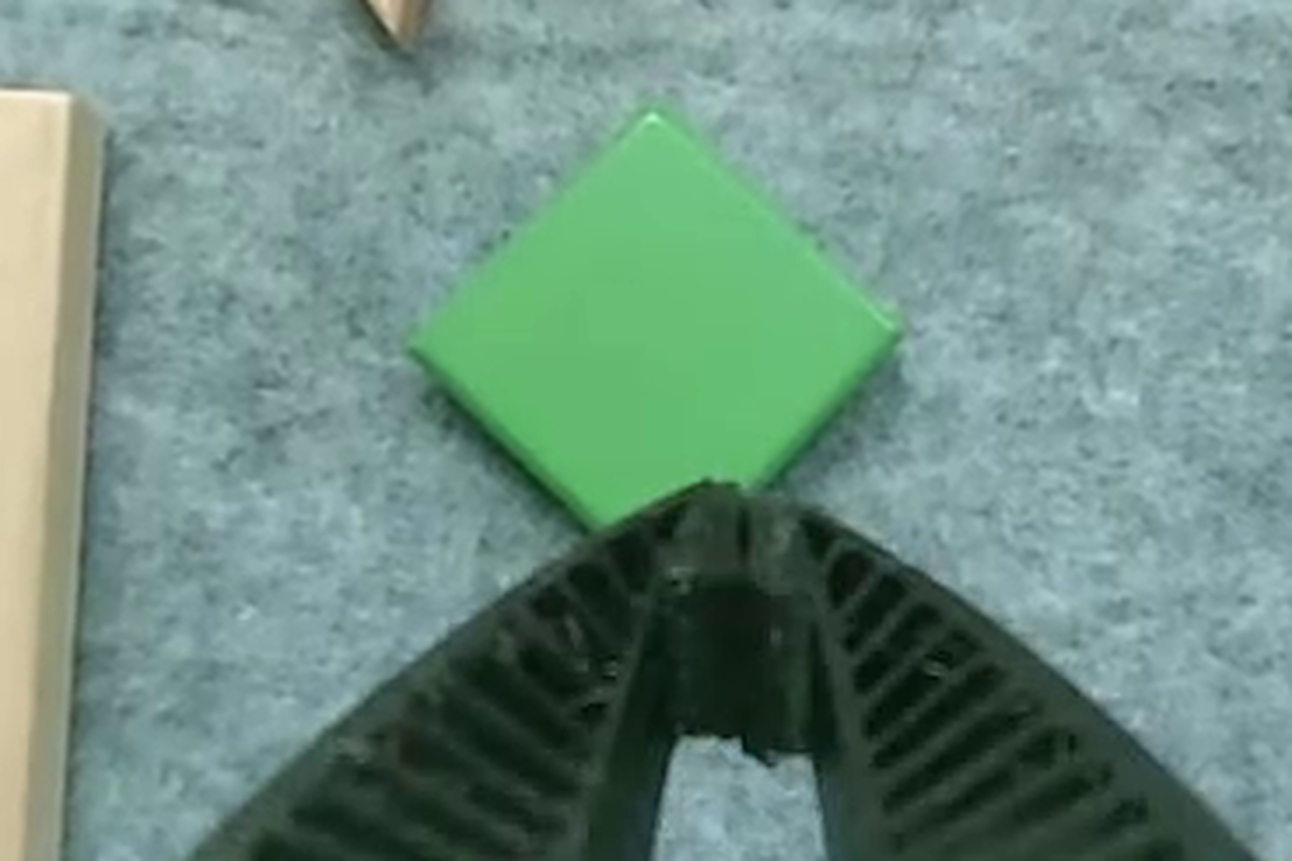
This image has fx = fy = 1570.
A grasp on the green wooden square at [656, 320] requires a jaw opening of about 3.5 cm.
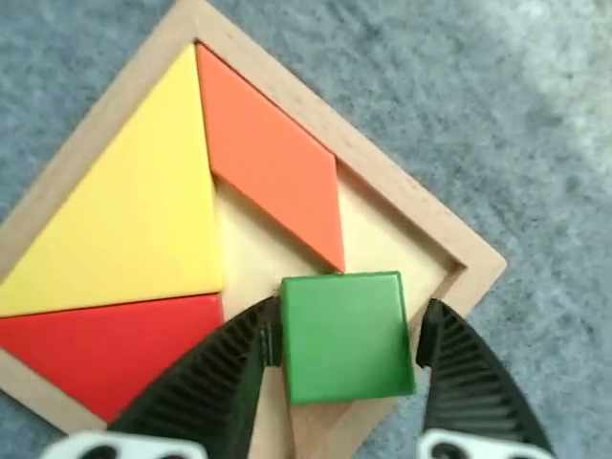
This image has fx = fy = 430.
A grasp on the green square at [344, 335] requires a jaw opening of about 3.5 cm.
